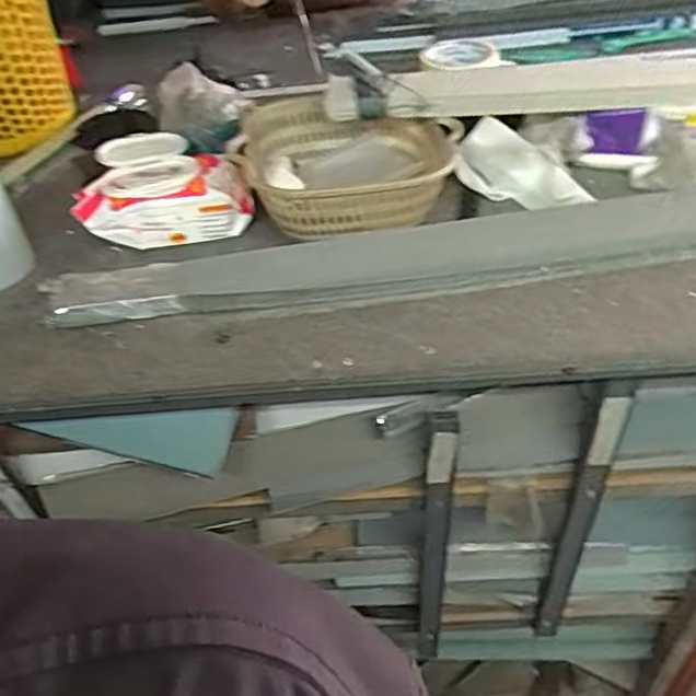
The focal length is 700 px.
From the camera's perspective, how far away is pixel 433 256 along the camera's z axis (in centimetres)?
60.5

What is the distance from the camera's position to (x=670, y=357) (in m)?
0.534

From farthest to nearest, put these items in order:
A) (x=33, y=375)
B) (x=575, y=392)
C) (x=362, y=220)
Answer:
(x=575, y=392) > (x=362, y=220) > (x=33, y=375)

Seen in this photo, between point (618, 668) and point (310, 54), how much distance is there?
1059 mm

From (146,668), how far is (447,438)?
529mm

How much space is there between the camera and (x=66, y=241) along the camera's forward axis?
68.6 cm

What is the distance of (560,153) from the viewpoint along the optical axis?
0.710 m

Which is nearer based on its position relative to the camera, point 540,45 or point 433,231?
point 433,231

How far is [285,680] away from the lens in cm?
17.0

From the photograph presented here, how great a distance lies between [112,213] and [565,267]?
41.2 centimetres

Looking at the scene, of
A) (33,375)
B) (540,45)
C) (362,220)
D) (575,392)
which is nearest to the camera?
(33,375)

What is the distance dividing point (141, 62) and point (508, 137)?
2.128 feet

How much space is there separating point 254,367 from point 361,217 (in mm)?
167

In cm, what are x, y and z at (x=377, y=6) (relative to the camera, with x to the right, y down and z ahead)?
(4.8, -57.1, 116.1)

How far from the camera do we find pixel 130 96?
0.844m

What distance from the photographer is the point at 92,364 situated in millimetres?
567

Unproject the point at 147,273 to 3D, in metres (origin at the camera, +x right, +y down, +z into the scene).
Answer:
(-0.176, -0.066, 0.609)

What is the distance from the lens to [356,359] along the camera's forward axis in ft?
1.833

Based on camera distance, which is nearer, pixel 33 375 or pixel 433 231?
pixel 33 375

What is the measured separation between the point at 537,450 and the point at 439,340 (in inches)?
8.75

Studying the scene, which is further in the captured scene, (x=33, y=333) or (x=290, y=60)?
(x=290, y=60)

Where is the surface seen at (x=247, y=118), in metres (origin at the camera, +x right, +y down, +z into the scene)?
(-0.102, -0.235, 0.712)

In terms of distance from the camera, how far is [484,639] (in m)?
1.145
